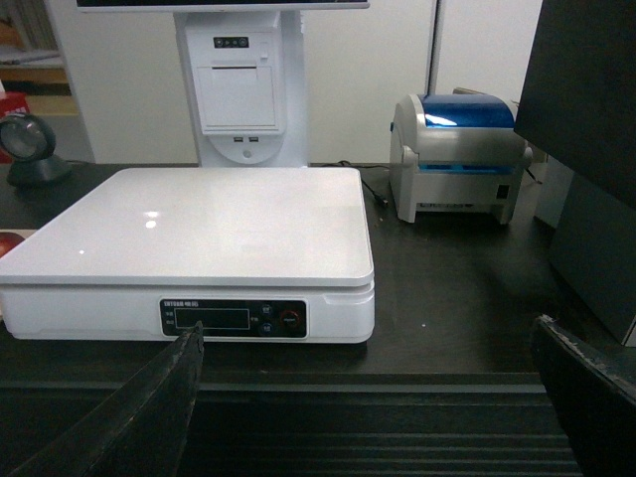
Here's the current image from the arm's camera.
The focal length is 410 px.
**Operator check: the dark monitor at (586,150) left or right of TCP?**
right

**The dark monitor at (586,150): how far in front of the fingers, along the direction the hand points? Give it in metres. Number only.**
0.289

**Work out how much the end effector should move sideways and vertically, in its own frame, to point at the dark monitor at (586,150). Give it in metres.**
right: 0.223, down: 0.036

